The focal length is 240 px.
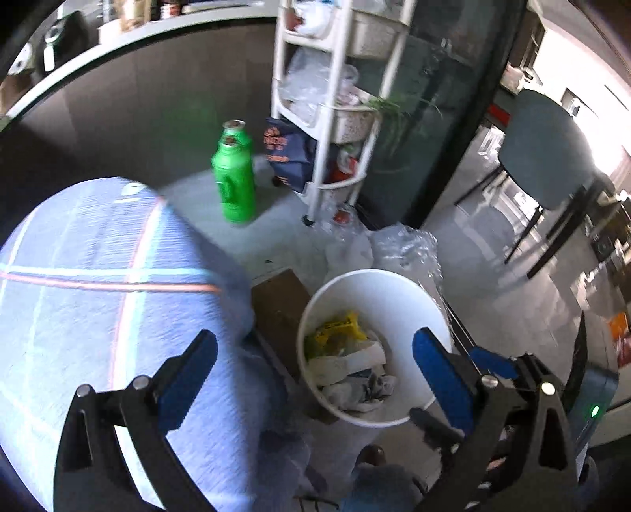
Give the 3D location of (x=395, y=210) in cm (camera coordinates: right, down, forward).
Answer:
(28.3, -18.2, 81.7)

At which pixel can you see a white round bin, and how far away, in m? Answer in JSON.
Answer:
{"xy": [379, 284], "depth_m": 0.327}

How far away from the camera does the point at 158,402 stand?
0.190 ft

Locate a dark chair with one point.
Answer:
[552,158]

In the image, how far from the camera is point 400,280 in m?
0.309

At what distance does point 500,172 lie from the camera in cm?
96.7

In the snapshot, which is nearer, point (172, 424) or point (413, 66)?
point (172, 424)

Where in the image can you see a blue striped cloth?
(99, 295)

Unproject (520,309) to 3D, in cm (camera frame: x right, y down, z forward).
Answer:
(106.5, 25.0, 91.2)

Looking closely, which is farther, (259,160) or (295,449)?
(259,160)

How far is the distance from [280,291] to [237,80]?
0.848 meters

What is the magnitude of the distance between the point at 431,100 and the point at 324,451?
3.286 ft

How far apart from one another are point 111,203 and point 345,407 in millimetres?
437

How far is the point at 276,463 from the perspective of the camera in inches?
9.47

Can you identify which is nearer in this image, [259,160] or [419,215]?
[419,215]

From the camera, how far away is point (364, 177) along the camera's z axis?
0.860 m

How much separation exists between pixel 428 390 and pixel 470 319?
0.788 meters

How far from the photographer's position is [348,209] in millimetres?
935

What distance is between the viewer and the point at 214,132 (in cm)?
87.7

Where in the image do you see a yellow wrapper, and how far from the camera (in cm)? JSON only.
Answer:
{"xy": [343, 329], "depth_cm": 39.7}

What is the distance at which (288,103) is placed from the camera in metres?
0.707
